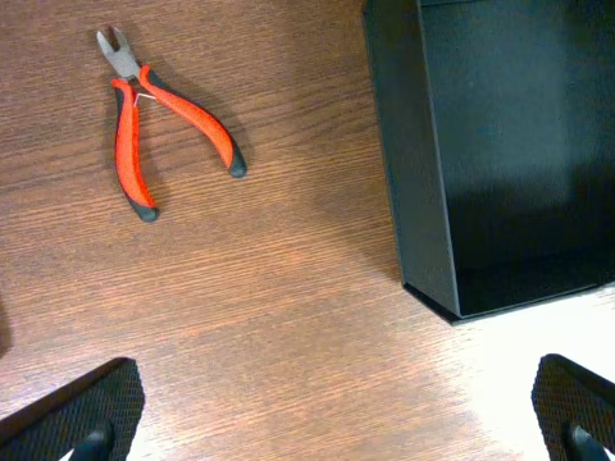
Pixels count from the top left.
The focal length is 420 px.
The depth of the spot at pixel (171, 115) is 0.256 m.
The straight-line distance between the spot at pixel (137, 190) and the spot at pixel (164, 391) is 0.128 m.
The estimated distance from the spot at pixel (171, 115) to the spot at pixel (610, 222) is 0.305 m.
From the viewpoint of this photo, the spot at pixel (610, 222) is 0.279 m away.
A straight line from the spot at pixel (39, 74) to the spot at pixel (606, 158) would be 0.367 m long.
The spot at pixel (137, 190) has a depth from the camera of 0.246 m.
